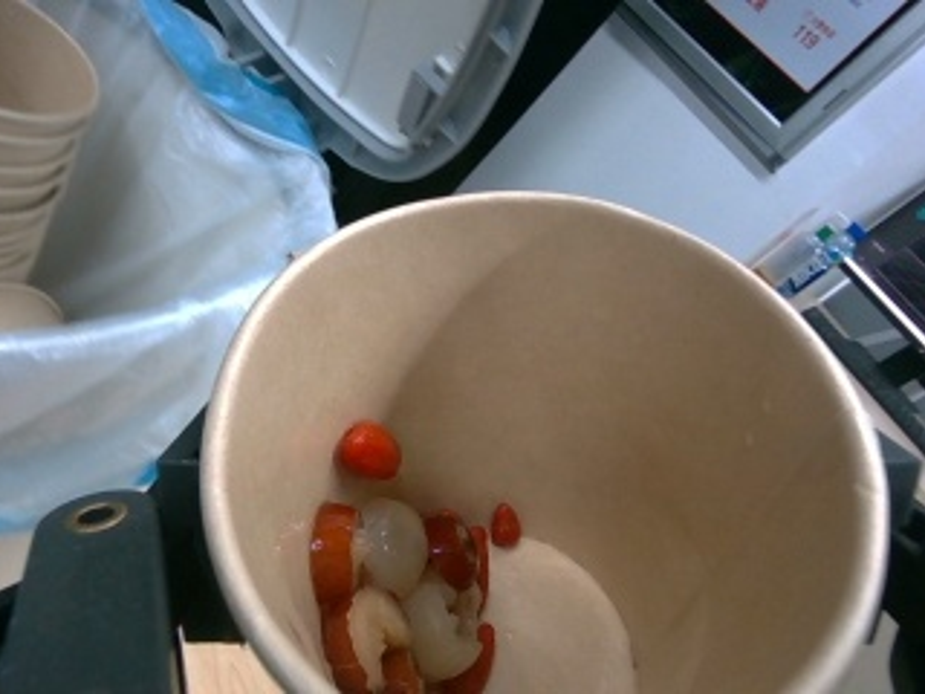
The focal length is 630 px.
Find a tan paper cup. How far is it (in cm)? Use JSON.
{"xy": [605, 388], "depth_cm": 11.5}
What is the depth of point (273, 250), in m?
0.251
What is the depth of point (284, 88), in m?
0.266
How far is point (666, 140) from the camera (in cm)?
140.6
